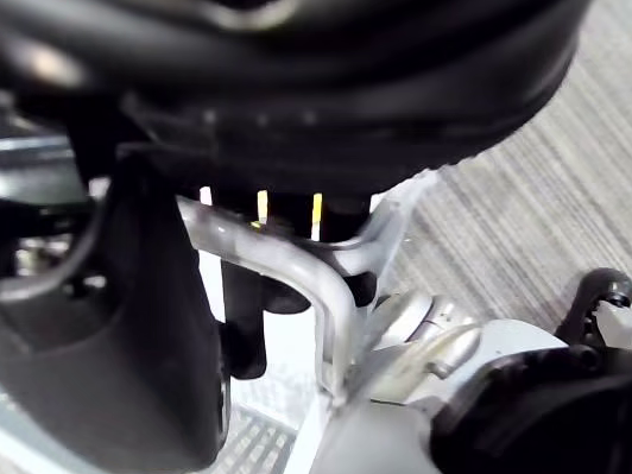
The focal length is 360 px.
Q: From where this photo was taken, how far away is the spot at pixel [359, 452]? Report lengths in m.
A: 0.146
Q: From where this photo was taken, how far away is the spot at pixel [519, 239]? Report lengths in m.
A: 0.545
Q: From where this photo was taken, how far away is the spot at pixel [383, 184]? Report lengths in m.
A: 0.069
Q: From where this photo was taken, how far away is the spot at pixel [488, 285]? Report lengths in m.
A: 0.554
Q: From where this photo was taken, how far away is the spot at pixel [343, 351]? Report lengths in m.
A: 0.097
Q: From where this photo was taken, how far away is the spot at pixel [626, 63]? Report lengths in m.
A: 0.516
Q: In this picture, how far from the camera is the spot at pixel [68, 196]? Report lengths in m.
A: 0.045
